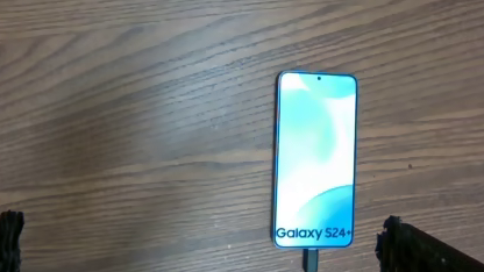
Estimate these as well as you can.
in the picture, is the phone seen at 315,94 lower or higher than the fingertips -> In the picture, the phone seen at 315,94 appears higher than the fingertips.
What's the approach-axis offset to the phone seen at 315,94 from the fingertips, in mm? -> Roughly 239 millimeters ahead of the tips.
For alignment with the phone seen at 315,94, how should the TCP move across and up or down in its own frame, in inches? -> Move the gripper 3.8 inches right and 2.7 inches down.
